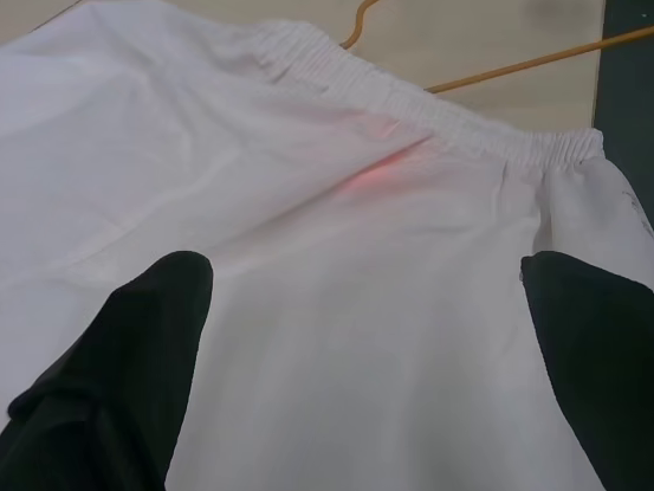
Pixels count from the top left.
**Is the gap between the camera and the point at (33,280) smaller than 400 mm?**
yes

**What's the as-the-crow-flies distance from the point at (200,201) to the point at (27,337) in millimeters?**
~87 mm

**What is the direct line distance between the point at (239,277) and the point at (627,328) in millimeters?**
~148 mm

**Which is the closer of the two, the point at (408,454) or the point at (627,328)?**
the point at (627,328)

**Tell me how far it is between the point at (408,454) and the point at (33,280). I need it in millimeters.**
~159 mm

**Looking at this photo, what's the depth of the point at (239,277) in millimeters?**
~193 mm

